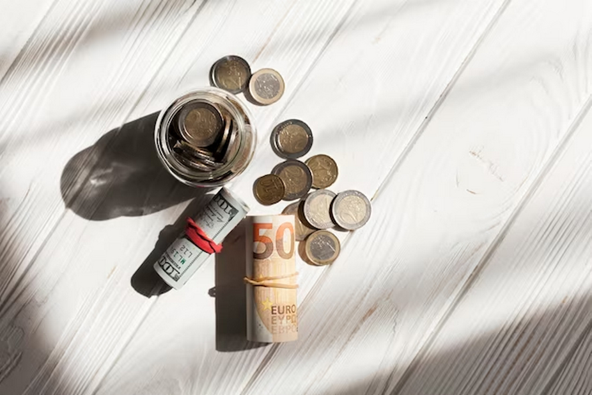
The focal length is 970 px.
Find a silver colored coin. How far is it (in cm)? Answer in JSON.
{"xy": [200, 123], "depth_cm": 53.7}
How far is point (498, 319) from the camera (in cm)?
58.3
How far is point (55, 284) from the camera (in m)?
0.576
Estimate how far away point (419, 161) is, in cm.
58.2
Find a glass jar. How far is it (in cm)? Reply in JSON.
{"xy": [237, 134], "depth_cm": 54.1}
